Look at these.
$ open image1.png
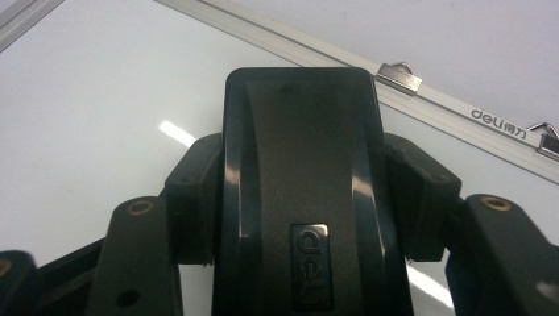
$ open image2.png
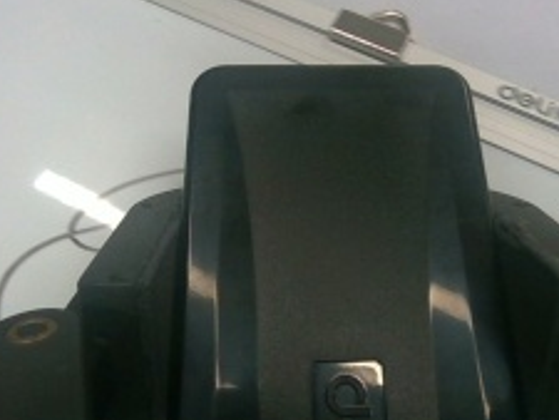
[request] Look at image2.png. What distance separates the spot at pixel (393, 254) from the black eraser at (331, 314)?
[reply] 0.013 metres
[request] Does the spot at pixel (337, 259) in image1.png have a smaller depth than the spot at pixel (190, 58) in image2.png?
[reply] yes
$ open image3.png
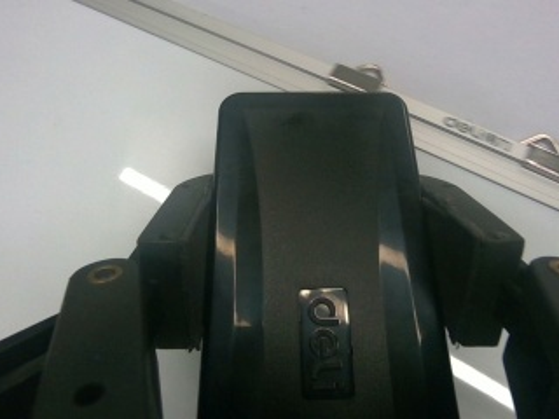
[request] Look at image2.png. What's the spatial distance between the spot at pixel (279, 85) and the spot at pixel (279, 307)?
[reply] 0.036 metres
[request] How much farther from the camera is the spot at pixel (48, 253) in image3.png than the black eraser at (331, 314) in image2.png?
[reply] 0.040 metres
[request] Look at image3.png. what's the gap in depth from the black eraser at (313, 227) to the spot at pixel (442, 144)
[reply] 0.043 metres
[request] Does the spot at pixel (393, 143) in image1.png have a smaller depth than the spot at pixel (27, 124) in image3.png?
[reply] yes
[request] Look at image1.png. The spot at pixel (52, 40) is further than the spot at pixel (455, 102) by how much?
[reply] 0.022 metres
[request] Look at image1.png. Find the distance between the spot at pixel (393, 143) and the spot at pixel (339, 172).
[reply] 0.021 metres
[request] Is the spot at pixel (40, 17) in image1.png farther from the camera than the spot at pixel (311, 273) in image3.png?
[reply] yes
